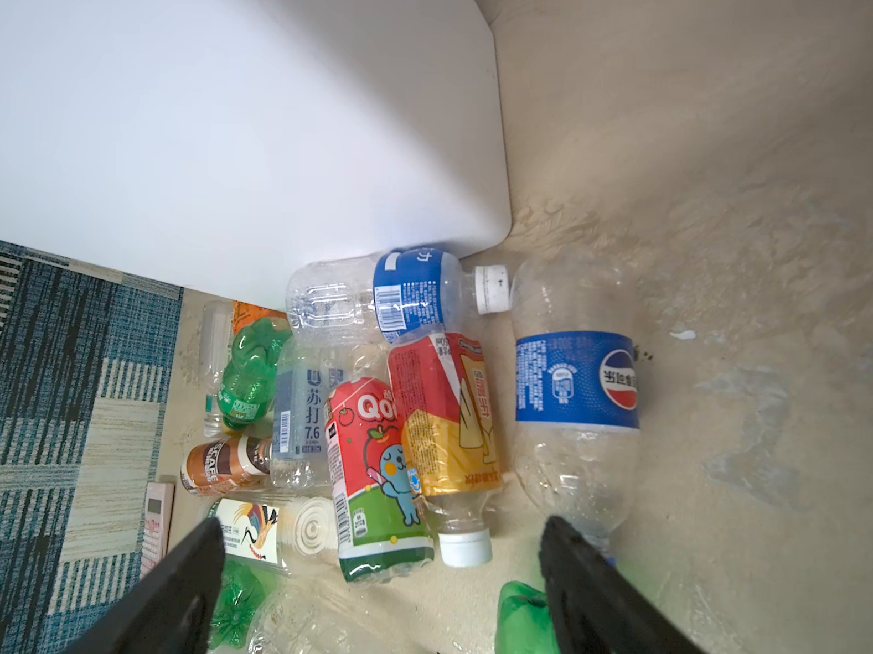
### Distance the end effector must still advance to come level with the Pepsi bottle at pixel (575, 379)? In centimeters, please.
8.6 centimeters.

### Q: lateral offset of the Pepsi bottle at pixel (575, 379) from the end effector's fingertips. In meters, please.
Right by 0.093 meters.

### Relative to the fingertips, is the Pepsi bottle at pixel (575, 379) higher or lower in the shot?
Higher.

